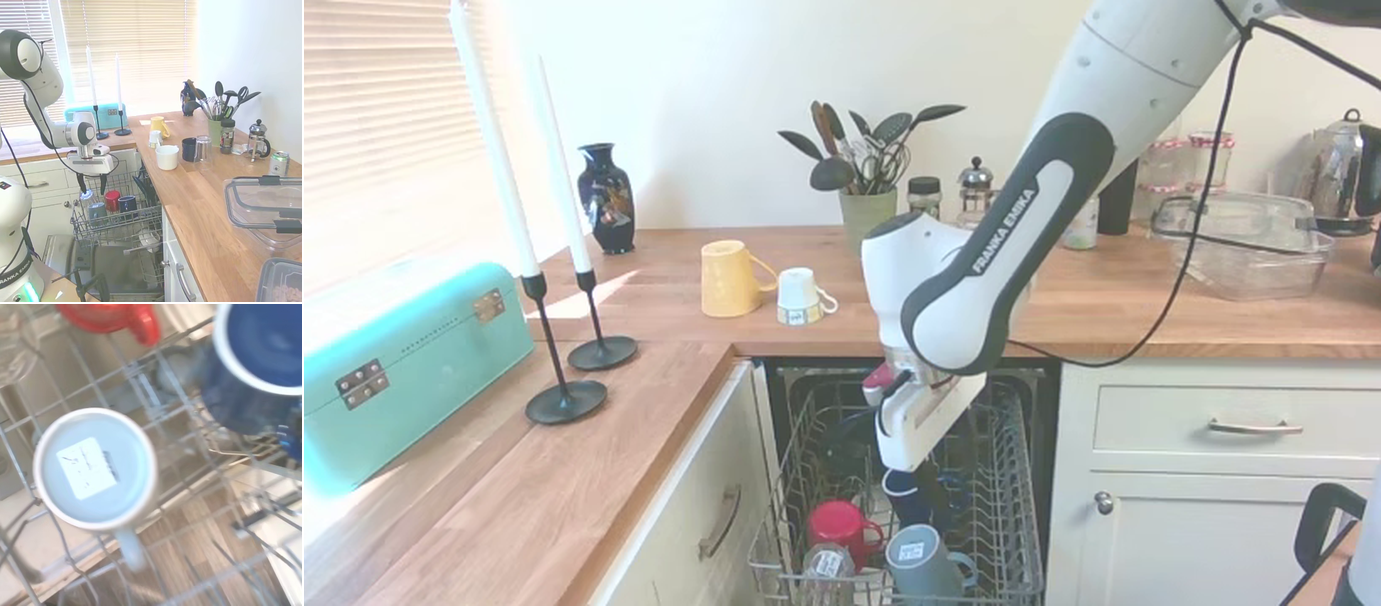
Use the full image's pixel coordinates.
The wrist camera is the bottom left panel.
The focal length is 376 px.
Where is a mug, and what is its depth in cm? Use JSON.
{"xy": [94, 470], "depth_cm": 24.1}
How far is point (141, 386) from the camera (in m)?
0.355
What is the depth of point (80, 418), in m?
0.245
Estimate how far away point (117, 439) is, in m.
0.242
